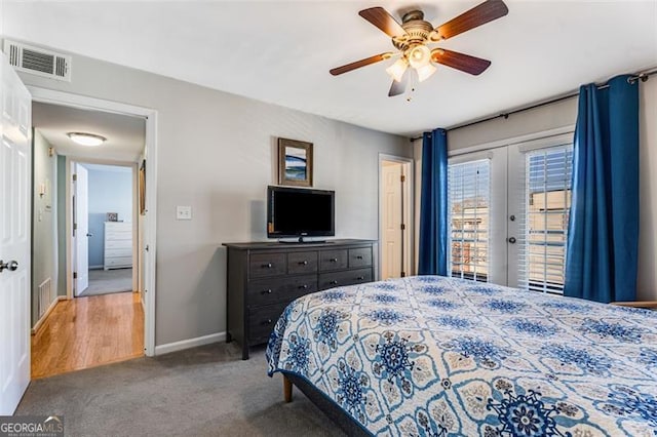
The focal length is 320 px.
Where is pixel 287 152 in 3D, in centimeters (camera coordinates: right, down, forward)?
(-44, -73, 351)

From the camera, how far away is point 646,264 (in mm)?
2668

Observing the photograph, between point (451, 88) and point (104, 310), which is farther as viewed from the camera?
point (104, 310)

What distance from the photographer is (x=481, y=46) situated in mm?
2311

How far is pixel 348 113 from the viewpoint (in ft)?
12.2

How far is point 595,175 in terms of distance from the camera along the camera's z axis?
9.18 feet

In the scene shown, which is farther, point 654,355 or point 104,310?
point 104,310

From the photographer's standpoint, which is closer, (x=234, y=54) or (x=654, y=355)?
(x=654, y=355)

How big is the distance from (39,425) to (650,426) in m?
2.62

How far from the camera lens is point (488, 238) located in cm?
383

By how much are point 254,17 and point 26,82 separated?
177cm

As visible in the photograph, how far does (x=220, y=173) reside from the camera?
311 centimetres

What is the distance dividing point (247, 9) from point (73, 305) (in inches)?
183

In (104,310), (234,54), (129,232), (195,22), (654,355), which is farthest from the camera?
(129,232)

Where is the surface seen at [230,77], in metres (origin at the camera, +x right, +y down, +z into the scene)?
(-0.86, -1.24, 2.81)

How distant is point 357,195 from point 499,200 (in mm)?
1674

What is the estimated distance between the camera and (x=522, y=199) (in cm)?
349

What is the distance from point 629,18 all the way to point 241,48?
2537mm

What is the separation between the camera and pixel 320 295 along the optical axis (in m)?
1.92

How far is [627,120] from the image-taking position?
2.67 meters

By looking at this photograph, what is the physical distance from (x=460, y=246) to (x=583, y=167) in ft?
5.23

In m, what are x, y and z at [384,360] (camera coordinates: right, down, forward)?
(0.22, 0.57, 1.28)

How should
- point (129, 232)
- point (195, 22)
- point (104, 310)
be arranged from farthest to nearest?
point (129, 232) > point (104, 310) > point (195, 22)
